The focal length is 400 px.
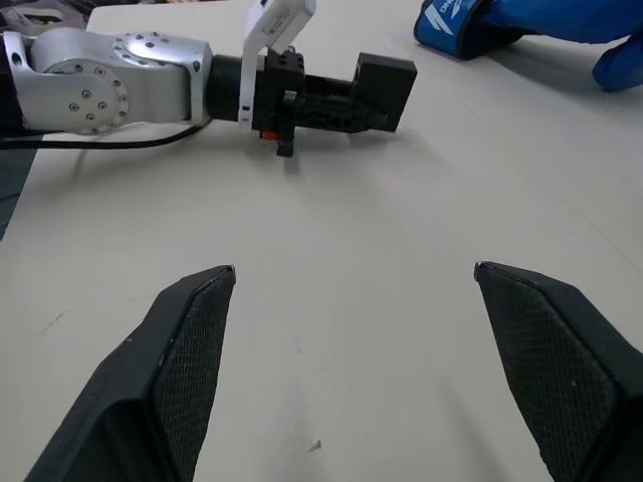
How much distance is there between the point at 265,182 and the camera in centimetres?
29.8

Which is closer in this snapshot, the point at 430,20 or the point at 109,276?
the point at 109,276

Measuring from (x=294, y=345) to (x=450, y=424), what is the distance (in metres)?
0.08

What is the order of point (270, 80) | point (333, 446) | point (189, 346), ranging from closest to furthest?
point (189, 346), point (333, 446), point (270, 80)

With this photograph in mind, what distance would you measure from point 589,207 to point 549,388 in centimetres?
28.6

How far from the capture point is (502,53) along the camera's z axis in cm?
50.3

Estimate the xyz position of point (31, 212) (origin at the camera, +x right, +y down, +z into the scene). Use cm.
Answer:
(-19.7, -2.0, 27.0)

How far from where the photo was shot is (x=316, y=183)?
29.9 centimetres

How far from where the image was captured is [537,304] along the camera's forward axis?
77 millimetres

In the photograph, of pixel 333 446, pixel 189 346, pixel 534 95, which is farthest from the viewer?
pixel 534 95

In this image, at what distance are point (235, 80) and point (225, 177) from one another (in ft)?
0.23

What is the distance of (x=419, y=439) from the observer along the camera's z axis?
0.559 feet

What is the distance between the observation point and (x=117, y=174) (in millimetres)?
300

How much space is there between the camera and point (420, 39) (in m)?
0.51

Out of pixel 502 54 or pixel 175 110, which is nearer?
pixel 175 110

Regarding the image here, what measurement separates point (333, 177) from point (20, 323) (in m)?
0.22

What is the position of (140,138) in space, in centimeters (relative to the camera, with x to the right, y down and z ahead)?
(-14.9, -8.7, 33.2)

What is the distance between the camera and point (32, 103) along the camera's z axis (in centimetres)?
25.4

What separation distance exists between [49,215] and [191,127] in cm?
13.1

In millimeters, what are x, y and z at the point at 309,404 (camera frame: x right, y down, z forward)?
(-3, 75, 182)

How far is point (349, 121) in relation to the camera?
325 millimetres

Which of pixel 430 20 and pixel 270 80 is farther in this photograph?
pixel 430 20
